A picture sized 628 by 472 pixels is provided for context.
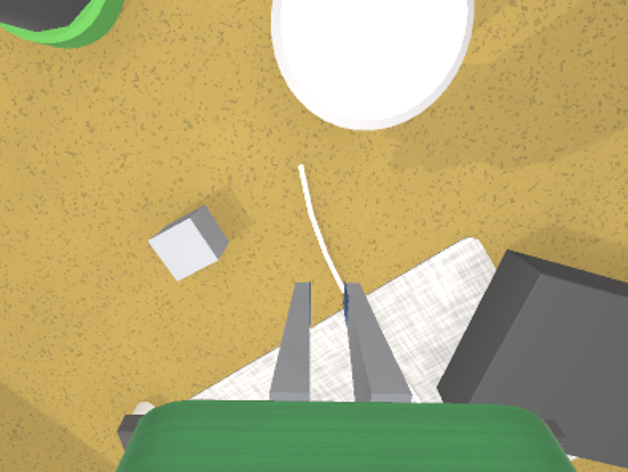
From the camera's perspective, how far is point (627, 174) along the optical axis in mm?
253

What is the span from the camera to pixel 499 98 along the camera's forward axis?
0.234 metres

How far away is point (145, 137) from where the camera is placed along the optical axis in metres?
0.239

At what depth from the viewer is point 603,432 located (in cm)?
27.6

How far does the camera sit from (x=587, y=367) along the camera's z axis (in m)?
0.255

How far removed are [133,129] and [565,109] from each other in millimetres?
298

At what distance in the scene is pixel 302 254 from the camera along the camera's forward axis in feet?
0.889

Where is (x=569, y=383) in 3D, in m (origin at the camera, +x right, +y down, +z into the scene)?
(0.186, 0.108, 0.260)

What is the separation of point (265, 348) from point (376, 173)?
0.176 metres

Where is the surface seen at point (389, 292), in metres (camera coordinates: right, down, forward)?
(0.061, 0.046, 0.282)

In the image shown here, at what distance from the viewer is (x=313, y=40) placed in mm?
123

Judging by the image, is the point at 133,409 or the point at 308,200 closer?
the point at 308,200

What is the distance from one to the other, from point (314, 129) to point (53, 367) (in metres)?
0.311

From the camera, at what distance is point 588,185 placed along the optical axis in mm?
255

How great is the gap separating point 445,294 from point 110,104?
11.28 inches
